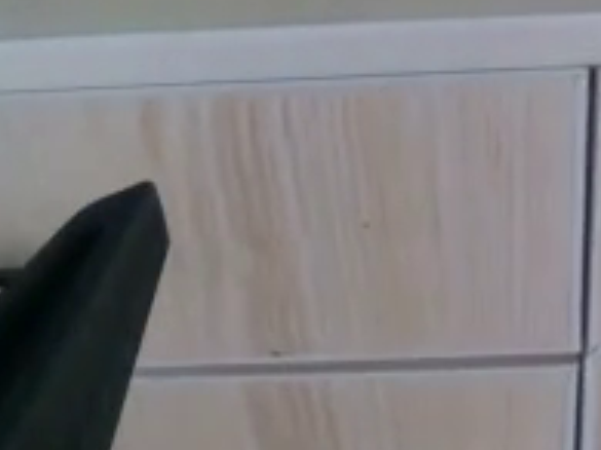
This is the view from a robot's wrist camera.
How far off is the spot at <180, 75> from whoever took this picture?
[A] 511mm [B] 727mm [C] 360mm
C
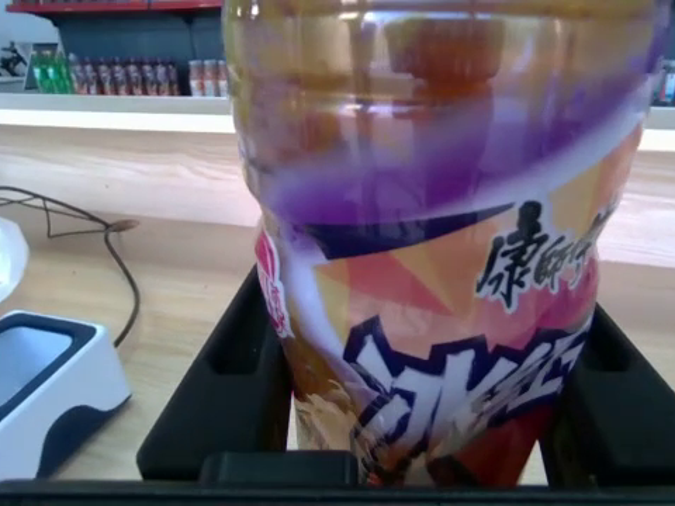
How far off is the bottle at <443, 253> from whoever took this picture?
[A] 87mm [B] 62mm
B
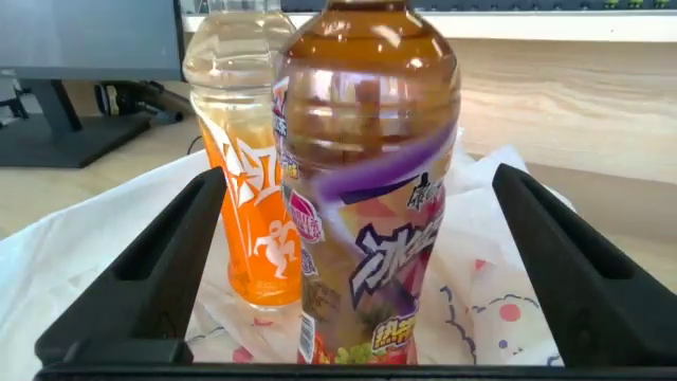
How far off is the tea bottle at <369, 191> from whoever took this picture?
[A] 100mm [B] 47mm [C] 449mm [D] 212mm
A
